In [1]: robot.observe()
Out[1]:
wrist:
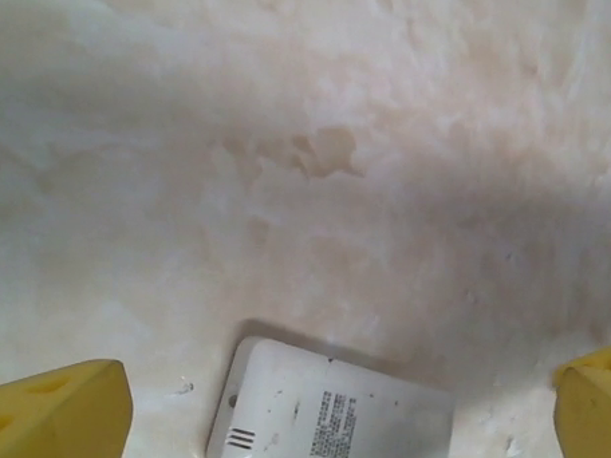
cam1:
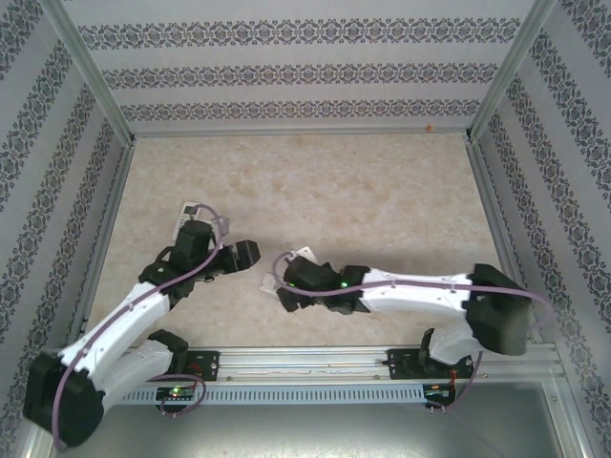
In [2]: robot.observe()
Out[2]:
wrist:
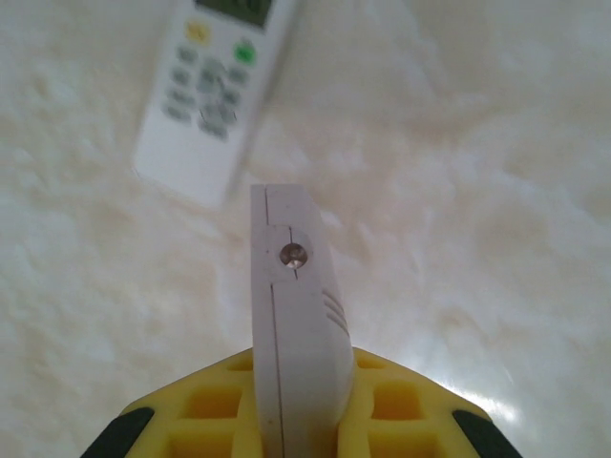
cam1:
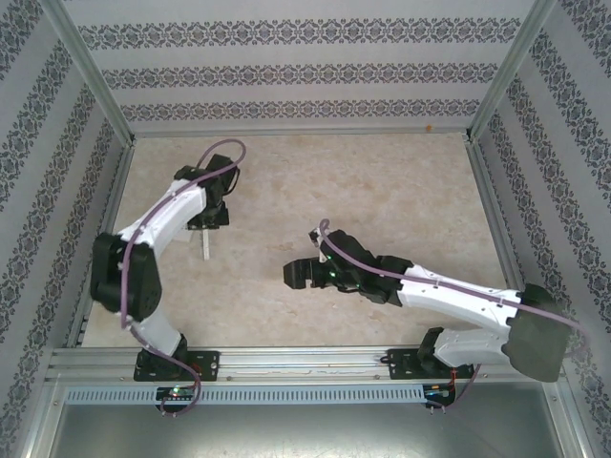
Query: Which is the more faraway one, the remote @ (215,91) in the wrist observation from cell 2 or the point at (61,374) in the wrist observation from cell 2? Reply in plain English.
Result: Of the remote @ (215,91) in the wrist observation from cell 2 and the point at (61,374) in the wrist observation from cell 2, the more distant from the viewpoint is the point at (61,374) in the wrist observation from cell 2.
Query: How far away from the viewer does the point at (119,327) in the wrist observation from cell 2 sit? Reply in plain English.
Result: Along the camera's viewing axis, the point at (119,327) in the wrist observation from cell 2 is 23.7cm out.
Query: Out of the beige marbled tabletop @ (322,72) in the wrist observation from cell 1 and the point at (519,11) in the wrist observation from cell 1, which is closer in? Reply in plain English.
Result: Of the beige marbled tabletop @ (322,72) in the wrist observation from cell 1 and the point at (519,11) in the wrist observation from cell 1, the one in front from the camera's view is the beige marbled tabletop @ (322,72) in the wrist observation from cell 1.
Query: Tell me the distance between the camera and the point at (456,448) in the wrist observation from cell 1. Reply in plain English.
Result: The z-distance from the camera to the point at (456,448) in the wrist observation from cell 1 is 29.4cm.
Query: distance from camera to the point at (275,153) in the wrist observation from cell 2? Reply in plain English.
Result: From the lens, the point at (275,153) in the wrist observation from cell 2 is about 19.5cm away.
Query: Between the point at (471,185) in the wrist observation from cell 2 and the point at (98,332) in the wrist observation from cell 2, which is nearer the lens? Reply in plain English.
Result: Between the point at (98,332) in the wrist observation from cell 2 and the point at (471,185) in the wrist observation from cell 2, the lens is nearest to the point at (471,185) in the wrist observation from cell 2.
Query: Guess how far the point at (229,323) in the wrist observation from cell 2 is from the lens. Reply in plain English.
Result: The point at (229,323) in the wrist observation from cell 2 sits 21.9cm from the camera.
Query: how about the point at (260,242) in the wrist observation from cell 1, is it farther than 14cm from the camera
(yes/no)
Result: Yes
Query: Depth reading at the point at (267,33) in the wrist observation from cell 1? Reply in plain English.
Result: The distance from the camera to the point at (267,33) in the wrist observation from cell 1 comes out to 25.2cm.
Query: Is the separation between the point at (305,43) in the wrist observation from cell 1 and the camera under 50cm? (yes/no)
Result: Yes
